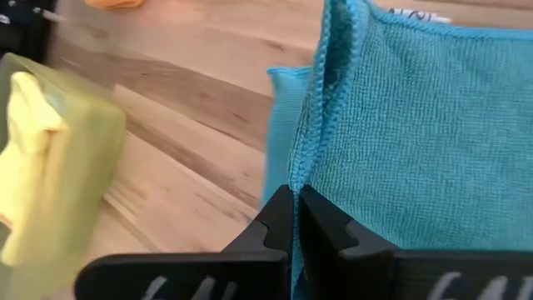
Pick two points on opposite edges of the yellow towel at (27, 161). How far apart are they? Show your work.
Actual size: about 19.9 cm
Endpoints: (13, 264), (38, 84)
Size in the image = sqrt((38 - 13)^2 + (264 - 84)^2) = 182 px
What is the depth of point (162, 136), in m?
0.279
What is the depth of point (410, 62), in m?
0.151
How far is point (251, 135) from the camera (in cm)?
22.6
